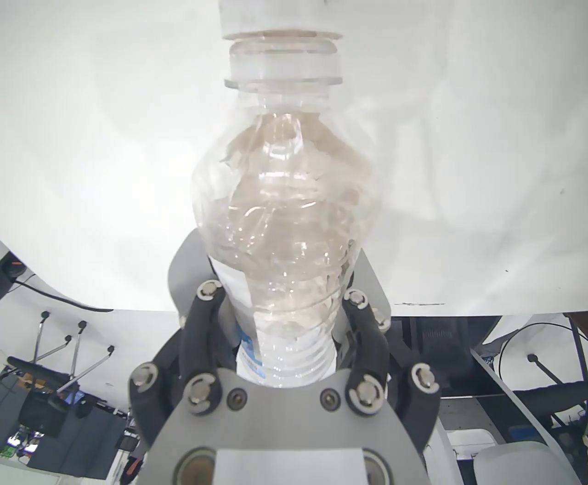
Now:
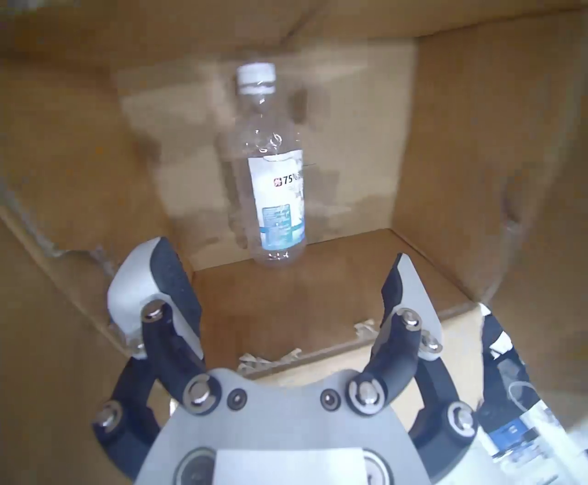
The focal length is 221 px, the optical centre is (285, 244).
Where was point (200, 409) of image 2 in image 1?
on the gripper
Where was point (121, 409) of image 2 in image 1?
on the gripper
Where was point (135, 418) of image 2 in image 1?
on the gripper
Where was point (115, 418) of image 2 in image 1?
on the gripper
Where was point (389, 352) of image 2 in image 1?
on the gripper
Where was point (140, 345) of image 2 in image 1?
on the gripper
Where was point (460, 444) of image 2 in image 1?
on the gripper
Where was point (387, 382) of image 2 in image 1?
on the gripper
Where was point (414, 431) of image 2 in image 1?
on the gripper
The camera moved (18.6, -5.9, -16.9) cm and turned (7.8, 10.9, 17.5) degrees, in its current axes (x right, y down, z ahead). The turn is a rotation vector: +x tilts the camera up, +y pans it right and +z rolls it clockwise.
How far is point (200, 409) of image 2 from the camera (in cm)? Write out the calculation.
Match in image 1: it moves with the camera, so can't triangulate
Estimated depth ≈ 5.4 cm
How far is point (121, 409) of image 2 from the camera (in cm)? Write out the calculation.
Match in image 1: it moves with the camera, so can't triangulate
Estimated depth ≈ 6.4 cm
